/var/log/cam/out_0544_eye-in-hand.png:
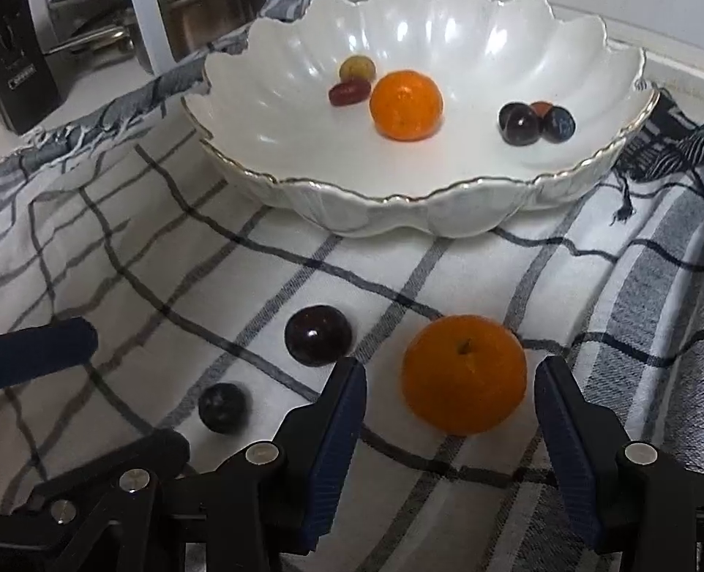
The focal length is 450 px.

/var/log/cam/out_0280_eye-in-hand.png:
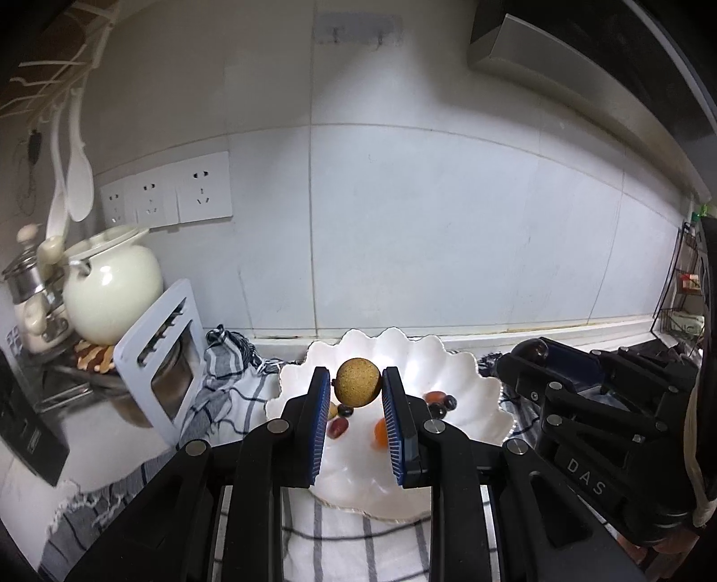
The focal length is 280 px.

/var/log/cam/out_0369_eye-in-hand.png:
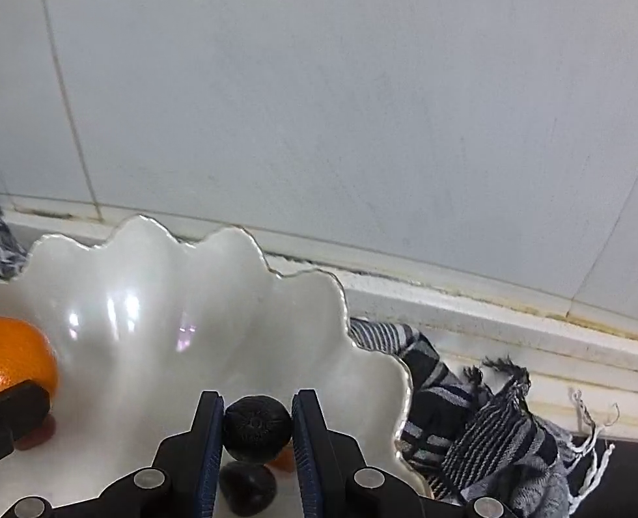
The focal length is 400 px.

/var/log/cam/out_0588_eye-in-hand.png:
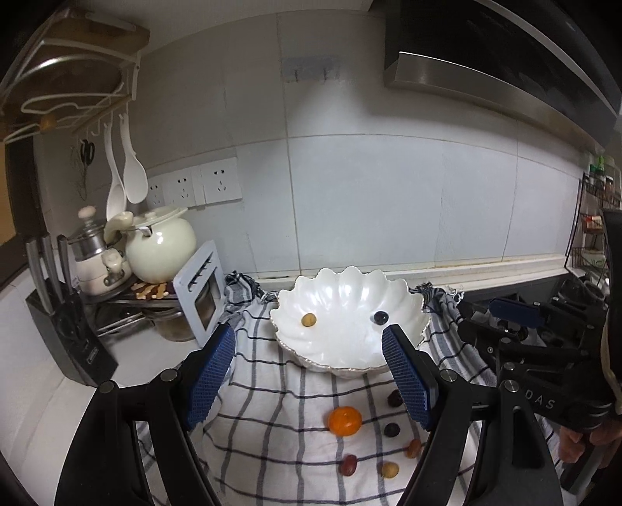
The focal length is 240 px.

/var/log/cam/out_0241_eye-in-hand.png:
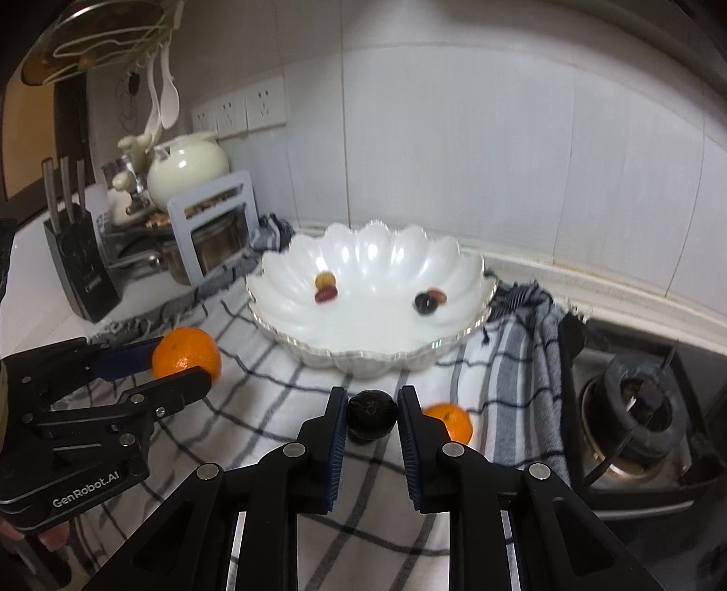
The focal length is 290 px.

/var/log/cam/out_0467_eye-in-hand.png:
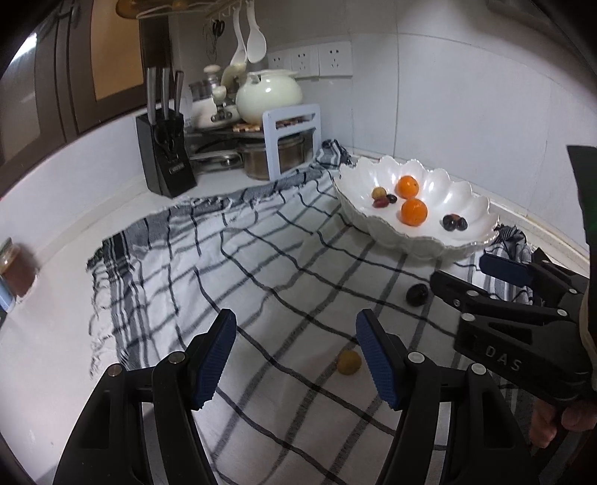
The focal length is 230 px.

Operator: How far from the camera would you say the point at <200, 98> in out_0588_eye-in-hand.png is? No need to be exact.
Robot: Around 37cm
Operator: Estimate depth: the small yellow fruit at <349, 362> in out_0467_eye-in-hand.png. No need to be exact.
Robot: Around 18cm
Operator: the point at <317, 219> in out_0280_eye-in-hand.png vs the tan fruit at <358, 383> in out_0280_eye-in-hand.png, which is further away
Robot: The point at <317, 219> in out_0280_eye-in-hand.png
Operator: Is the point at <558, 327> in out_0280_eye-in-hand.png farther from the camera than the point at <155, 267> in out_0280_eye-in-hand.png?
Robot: Yes
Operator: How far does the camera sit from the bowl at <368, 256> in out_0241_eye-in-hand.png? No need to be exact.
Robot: Around 43cm
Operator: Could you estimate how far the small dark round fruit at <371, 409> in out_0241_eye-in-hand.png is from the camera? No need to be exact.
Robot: Around 11cm
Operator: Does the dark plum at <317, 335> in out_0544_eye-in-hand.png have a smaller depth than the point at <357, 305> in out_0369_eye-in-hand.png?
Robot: Yes
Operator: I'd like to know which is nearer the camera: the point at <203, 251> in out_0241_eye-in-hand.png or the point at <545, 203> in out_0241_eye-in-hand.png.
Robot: The point at <545, 203> in out_0241_eye-in-hand.png
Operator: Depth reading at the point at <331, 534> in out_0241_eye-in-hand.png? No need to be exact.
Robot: Around 15cm
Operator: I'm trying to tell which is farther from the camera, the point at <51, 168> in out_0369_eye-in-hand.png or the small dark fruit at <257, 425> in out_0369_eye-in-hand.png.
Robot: The point at <51, 168> in out_0369_eye-in-hand.png
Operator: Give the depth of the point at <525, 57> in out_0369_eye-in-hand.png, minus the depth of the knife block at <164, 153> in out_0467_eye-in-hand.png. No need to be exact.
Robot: -29cm
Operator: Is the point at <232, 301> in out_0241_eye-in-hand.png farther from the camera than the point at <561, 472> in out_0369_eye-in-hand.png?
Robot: Yes
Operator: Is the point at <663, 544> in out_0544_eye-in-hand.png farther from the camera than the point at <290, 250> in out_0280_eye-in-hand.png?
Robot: No
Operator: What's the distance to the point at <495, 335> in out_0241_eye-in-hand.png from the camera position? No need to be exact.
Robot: Around 31cm
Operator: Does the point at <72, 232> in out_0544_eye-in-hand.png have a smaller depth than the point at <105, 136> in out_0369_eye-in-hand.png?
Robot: No
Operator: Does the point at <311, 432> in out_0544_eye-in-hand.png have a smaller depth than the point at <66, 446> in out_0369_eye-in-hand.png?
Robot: Yes
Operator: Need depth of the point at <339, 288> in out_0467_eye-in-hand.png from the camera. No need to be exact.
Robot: Around 26cm
